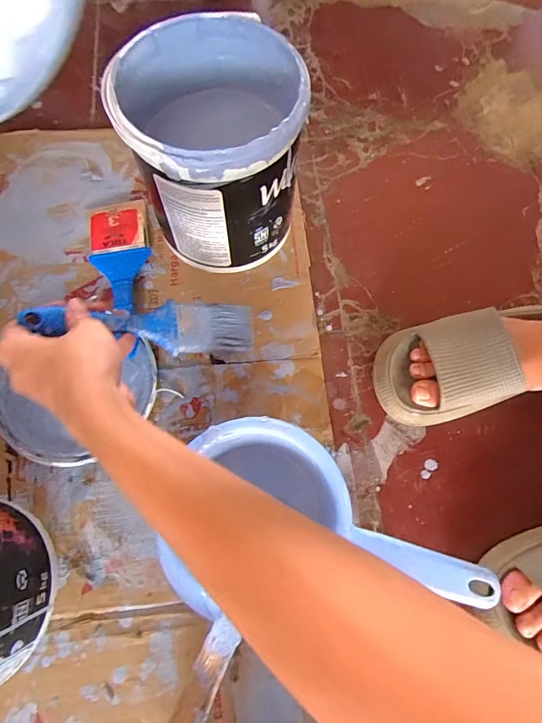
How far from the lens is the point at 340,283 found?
1.659ft

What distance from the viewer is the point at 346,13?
2.194ft

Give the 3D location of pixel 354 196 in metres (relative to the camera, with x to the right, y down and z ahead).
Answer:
(0.117, -0.230, 0.550)

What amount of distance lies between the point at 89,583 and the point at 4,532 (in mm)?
98

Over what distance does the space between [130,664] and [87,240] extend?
0.474 metres

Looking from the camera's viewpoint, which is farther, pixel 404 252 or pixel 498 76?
pixel 498 76

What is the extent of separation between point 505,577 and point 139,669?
35.7cm

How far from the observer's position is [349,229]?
53.6 centimetres

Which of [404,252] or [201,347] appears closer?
[201,347]

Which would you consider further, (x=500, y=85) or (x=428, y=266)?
(x=500, y=85)

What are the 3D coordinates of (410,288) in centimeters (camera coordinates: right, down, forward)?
(18.1, -9.5, 50.9)

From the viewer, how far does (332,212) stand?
0.544 meters

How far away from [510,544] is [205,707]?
33.9 centimetres

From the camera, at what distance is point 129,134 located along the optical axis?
0.330 meters

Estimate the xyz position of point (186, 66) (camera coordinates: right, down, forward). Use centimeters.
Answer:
(-8.9, -31.2, 41.5)

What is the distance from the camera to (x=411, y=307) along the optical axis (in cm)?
49.9

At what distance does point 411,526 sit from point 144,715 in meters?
0.308

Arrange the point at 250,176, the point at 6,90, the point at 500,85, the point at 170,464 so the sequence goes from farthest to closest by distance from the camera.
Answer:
1. the point at 500,85
2. the point at 250,176
3. the point at 6,90
4. the point at 170,464

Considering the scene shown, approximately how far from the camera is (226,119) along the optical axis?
46.1 centimetres

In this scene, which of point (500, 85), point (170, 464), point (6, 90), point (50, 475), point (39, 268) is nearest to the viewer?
point (170, 464)

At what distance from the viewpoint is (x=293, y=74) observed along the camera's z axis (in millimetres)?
389

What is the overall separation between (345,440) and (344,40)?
65.0 centimetres

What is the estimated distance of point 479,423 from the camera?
44.7 cm
